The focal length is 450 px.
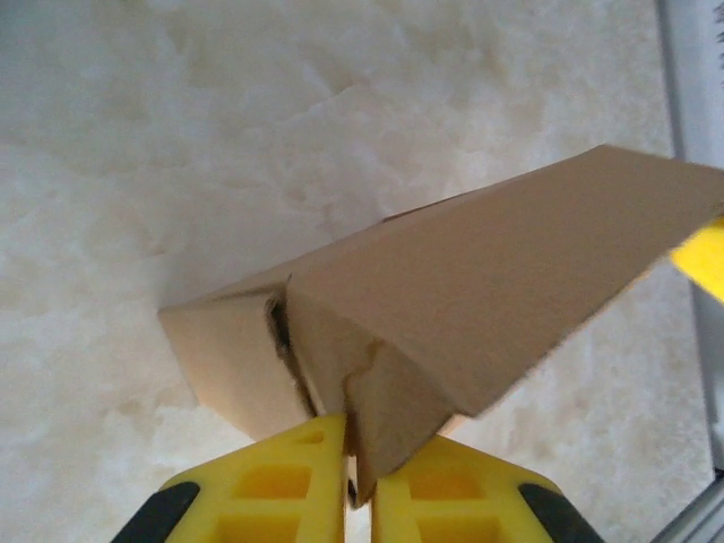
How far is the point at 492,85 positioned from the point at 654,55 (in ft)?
1.080

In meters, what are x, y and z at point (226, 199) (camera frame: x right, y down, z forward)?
(-0.070, -0.041, 0.242)

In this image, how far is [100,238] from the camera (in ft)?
0.682

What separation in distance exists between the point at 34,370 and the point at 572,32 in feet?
1.728

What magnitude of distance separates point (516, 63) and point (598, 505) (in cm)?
41.4

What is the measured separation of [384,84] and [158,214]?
178 mm

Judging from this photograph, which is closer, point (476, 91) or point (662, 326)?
point (476, 91)

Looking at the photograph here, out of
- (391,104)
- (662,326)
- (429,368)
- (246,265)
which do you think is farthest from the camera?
(662,326)

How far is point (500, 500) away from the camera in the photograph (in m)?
0.060

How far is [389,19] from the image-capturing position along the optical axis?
0.314 m

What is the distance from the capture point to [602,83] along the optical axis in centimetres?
47.1

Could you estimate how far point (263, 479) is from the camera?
7.1 cm

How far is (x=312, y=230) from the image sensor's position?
27.0cm

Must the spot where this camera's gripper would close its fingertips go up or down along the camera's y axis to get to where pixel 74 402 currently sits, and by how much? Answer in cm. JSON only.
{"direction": "down", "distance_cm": 2.3}

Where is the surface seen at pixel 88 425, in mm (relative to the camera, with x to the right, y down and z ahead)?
(-121, 69, 200)

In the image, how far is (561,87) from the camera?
0.428 m

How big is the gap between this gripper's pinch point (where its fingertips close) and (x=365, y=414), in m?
0.011

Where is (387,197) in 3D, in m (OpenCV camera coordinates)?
(0.022, -0.053, 0.303)

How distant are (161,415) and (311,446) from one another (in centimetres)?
17.1

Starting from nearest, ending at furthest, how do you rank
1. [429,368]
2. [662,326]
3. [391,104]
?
[429,368] → [391,104] → [662,326]

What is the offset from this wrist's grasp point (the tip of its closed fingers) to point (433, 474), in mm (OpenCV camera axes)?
(12, -3, -23)

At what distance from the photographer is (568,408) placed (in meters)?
0.399

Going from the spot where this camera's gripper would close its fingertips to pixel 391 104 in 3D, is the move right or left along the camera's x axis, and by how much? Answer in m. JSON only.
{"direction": "right", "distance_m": 0.025}

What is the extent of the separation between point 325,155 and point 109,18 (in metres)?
0.130

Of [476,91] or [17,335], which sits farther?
[476,91]

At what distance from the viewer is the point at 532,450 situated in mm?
368

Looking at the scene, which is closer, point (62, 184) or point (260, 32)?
point (62, 184)
